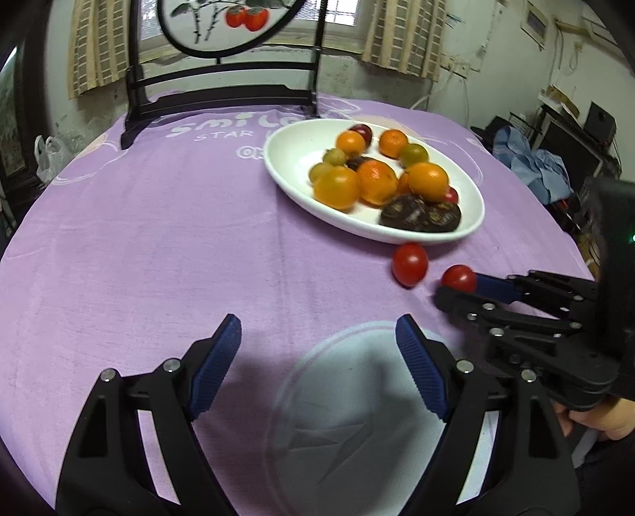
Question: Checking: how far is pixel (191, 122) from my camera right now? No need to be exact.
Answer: about 0.35 meters

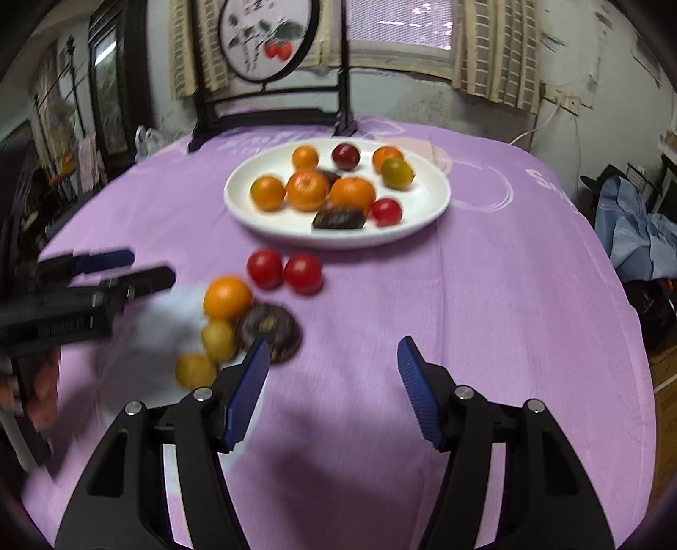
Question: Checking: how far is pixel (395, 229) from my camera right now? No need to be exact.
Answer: about 0.20 meters

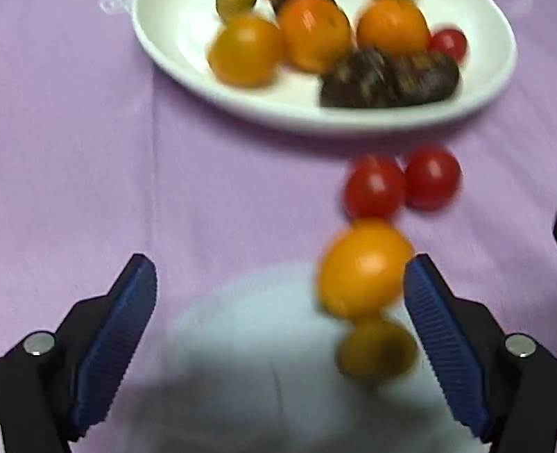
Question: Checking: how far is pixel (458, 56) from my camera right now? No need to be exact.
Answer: about 0.23 meters

